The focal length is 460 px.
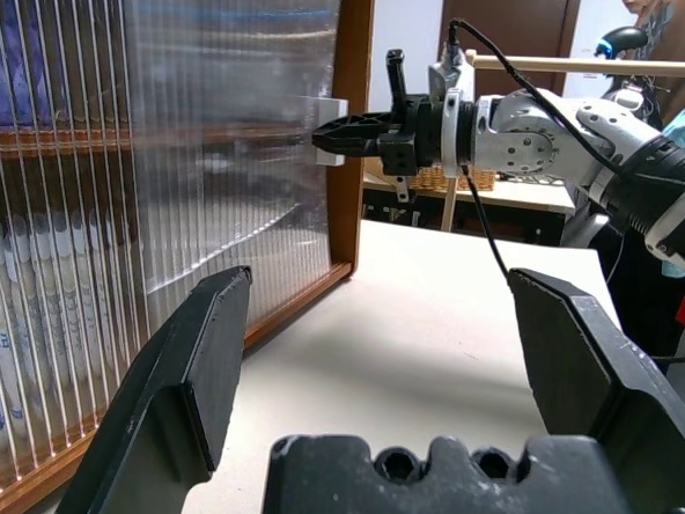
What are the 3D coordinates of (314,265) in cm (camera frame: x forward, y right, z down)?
(43.5, -2.7, 0.9)

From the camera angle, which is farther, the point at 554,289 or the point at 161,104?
the point at 161,104

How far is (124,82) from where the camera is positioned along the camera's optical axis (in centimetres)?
22.7

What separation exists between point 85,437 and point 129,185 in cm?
13.2

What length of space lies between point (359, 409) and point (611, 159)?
0.25 meters

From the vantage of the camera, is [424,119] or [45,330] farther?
[424,119]

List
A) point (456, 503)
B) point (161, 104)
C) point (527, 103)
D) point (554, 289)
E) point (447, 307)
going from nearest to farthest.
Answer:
point (456, 503) < point (554, 289) < point (161, 104) < point (527, 103) < point (447, 307)

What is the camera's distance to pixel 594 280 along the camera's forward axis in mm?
533

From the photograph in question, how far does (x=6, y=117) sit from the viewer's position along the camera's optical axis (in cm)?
18.3

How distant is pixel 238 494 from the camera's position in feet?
0.70

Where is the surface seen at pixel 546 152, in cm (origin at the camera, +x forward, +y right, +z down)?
(33.3, 15.1, -7.7)

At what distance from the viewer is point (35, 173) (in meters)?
0.20

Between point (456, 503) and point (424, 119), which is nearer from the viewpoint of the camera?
point (456, 503)

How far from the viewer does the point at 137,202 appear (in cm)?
24.3

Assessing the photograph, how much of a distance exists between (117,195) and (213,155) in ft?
0.24

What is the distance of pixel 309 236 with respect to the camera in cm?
41.6

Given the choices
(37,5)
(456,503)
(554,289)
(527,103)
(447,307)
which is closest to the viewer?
(456,503)

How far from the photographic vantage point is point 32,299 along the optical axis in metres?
0.20

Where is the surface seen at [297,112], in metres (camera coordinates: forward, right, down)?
(0.365, -0.035, -0.115)

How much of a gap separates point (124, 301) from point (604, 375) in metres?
0.24

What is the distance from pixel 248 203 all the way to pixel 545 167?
22.2 cm

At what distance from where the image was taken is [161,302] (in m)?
0.27
